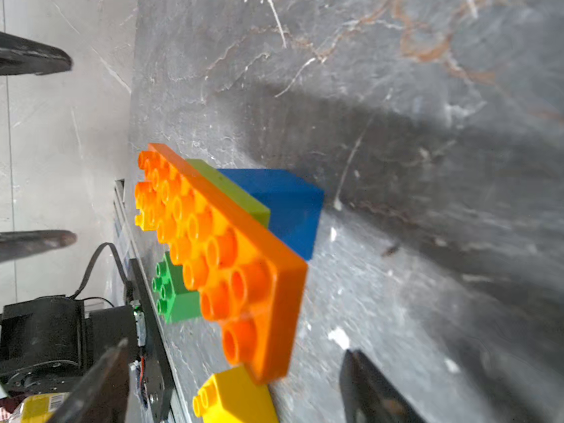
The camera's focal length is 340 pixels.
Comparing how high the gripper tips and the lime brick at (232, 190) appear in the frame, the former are lower.
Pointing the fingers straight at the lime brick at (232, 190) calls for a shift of 0.3 centimetres to the left and 2.5 centimetres up.
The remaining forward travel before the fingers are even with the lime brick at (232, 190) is 5.0 centimetres.
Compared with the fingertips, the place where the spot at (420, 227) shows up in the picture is higher.
